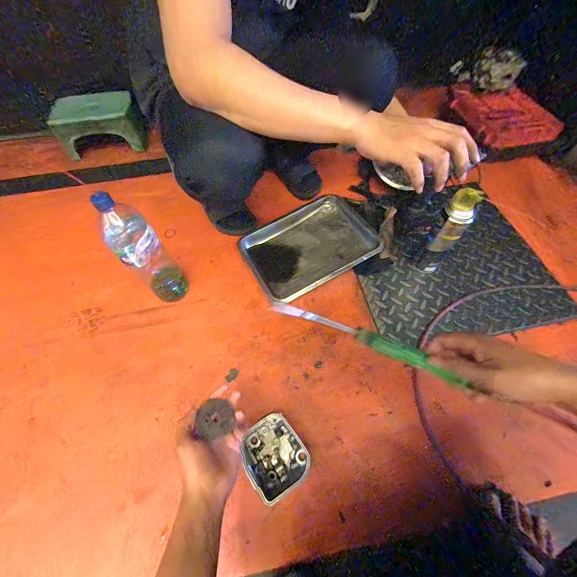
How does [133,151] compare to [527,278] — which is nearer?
[527,278]

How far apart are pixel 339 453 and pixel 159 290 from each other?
21.40 inches

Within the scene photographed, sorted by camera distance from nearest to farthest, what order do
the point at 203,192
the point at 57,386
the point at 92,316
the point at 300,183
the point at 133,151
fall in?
1. the point at 57,386
2. the point at 92,316
3. the point at 203,192
4. the point at 300,183
5. the point at 133,151

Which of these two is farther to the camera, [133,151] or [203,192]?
[133,151]

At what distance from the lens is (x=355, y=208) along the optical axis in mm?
817

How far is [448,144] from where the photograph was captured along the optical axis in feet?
1.184

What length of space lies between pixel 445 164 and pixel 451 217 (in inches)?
9.76

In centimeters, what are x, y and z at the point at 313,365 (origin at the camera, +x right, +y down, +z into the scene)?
(5.8, 17.6, 61.7)

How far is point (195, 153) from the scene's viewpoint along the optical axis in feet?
2.563

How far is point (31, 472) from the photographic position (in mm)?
498

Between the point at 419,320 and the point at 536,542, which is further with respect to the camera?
the point at 419,320

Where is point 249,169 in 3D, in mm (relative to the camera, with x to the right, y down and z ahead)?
(-124, -382, 866)

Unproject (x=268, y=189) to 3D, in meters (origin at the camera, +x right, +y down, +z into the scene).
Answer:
(-0.064, -0.322, 0.880)

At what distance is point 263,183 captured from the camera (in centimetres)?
88.4

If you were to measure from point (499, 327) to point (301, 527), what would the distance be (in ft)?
2.014

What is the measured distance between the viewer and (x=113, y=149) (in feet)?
3.385

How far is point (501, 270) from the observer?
726 mm

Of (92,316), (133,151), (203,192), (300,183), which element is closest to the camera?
(92,316)

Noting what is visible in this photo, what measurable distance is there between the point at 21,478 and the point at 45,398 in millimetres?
143

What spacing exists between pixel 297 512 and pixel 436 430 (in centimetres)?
31.8

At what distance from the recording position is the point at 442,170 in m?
0.378

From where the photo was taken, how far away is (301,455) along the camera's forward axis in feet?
1.730

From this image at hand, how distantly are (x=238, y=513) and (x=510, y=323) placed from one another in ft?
2.409
